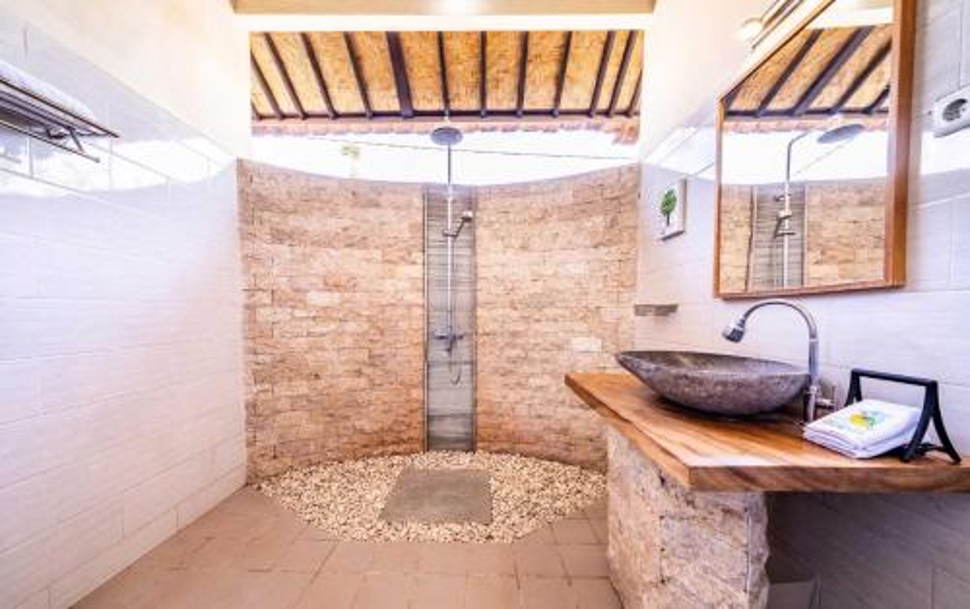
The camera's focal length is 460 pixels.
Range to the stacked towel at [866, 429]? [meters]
0.905 m

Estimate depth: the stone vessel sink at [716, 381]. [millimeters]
1029 mm

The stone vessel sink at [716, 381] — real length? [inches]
16.7 in

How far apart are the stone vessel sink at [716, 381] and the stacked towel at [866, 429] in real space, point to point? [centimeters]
27.5 cm

